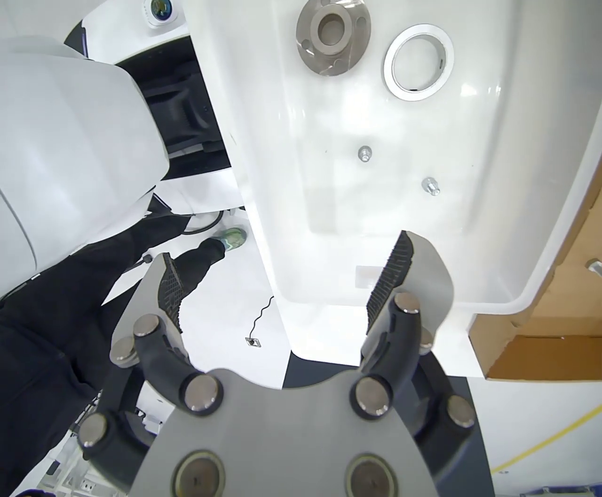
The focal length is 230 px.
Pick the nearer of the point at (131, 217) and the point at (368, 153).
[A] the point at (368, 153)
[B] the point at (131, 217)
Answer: A
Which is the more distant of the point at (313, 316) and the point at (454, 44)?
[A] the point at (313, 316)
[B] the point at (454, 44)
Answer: A
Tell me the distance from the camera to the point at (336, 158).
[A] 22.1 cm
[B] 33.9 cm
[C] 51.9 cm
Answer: A
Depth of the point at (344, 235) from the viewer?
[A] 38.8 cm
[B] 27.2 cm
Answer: B
